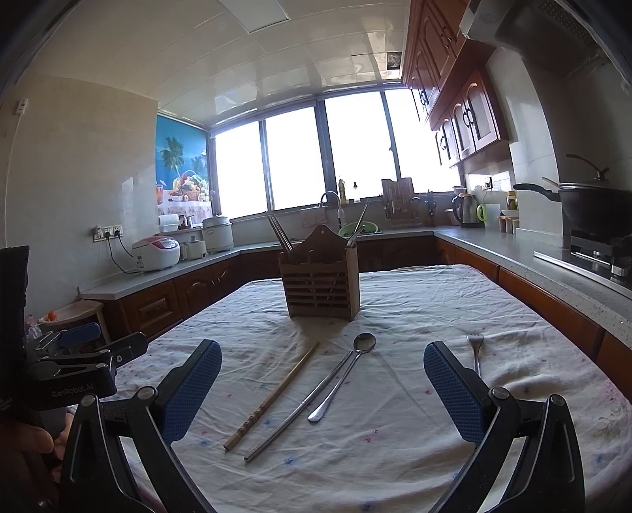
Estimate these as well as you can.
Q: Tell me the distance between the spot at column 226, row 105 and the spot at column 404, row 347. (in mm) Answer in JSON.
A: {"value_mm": 2750}
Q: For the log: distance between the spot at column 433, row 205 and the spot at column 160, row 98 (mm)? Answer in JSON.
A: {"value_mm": 2578}
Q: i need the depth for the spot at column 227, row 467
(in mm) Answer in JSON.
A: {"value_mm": 156}
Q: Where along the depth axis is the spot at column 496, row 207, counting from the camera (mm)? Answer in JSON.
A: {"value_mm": 1169}
